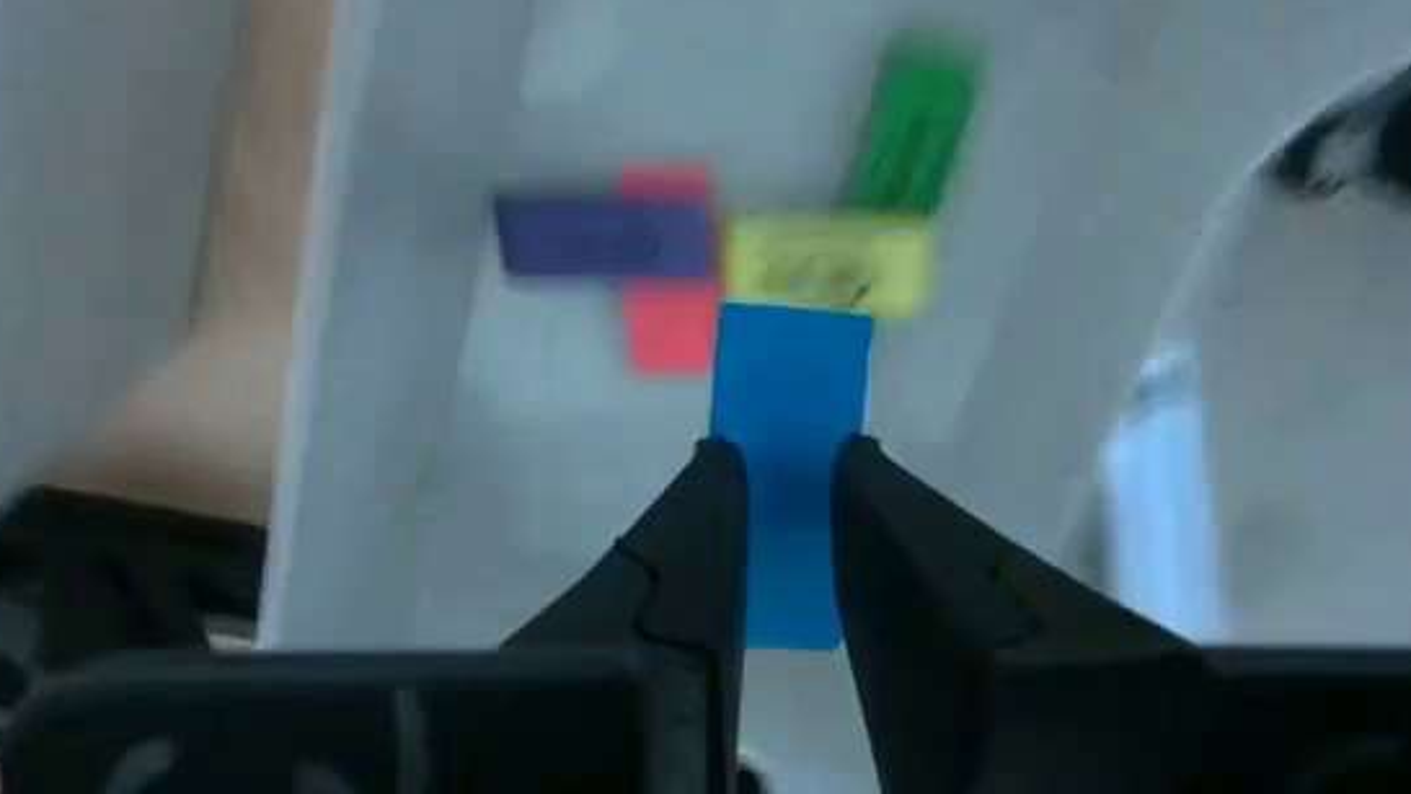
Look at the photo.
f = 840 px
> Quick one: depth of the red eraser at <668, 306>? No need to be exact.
In this image, the depth of the red eraser at <668, 306> is roughly 8 inches.
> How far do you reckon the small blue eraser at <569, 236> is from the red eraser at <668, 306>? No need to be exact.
The real-world distance between the small blue eraser at <569, 236> and the red eraser at <668, 306> is approximately 1 inch.
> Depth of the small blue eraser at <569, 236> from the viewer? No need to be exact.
The depth of the small blue eraser at <569, 236> is 8 inches.
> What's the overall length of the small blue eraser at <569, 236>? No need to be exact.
The physical length of the small blue eraser at <569, 236> comes to roughly 2 inches.
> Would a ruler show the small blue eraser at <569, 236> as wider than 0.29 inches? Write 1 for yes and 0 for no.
1
